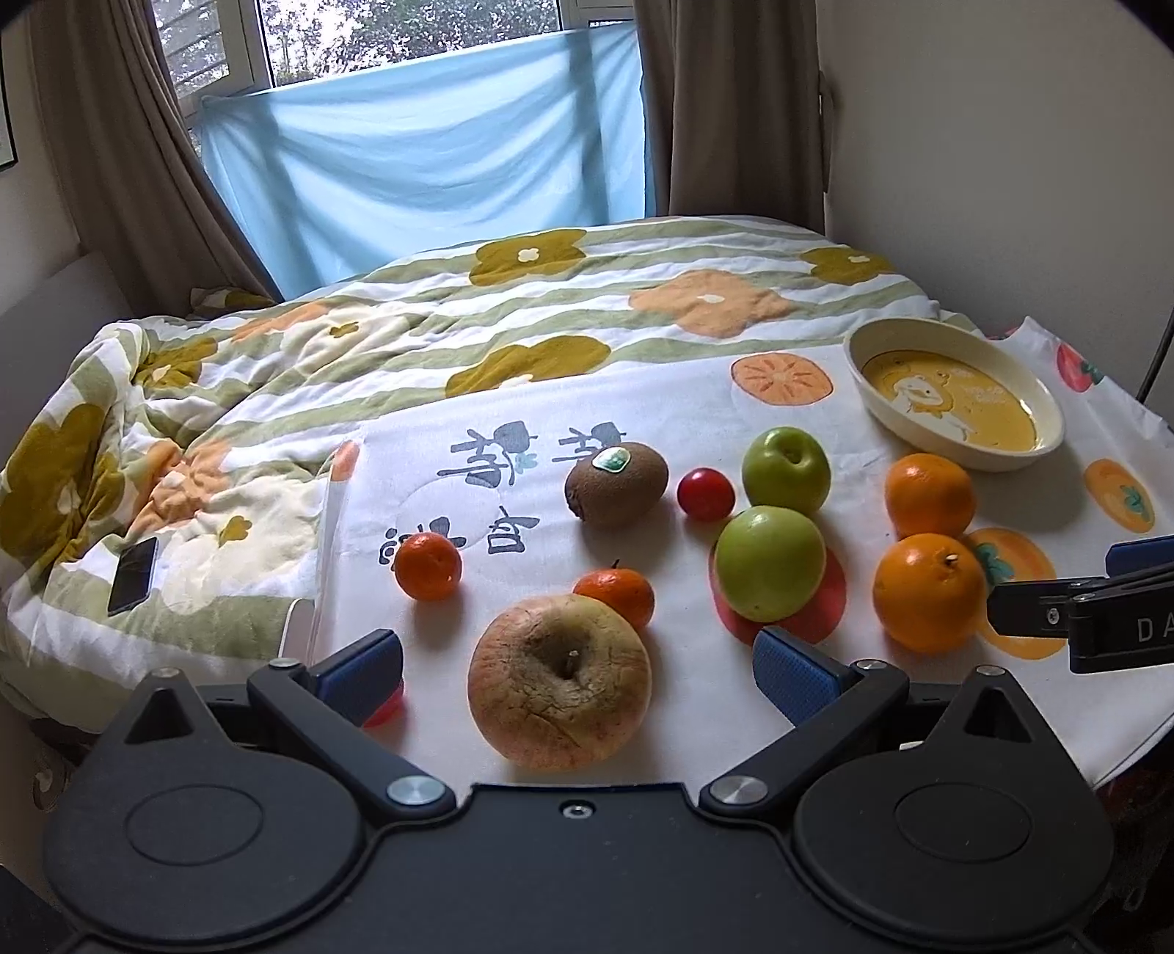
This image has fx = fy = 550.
Input: Can you tell whether the large pale apple at 560,692 is broader than 3cm?
Output: Yes
Input: Any idea how wide the kiwi at 617,483 is (cm)? Leave out the unit.
Output: 4.3
Input: The large pale apple at 560,692 or the kiwi at 617,483: which one is nearer the camera?
Output: large pale apple
Input: If you measured straight from the phone at 133,563 to the flowered quilt at 514,293 with a ruler, what would you get (cm)? Leave out the unit.
Output: 83.4
Input: Measure the kiwi at 617,483 to the cherry tomato at 705,494, straight line. (Unit: cm) Leave out the unit.
Output: 5.0
Input: Tell me how far into the scene the white printed cloth at 661,411 sits, measured from the camera. (Unit: cm) Leave out the unit.
Output: 38.9
Input: Work out how long the kiwi at 617,483 is. (Unit: cm) Leave out the unit.
Output: 6.1
Input: Range to the flowered quilt at 514,293 (cm)? Leave out the unit.
Output: 101.5
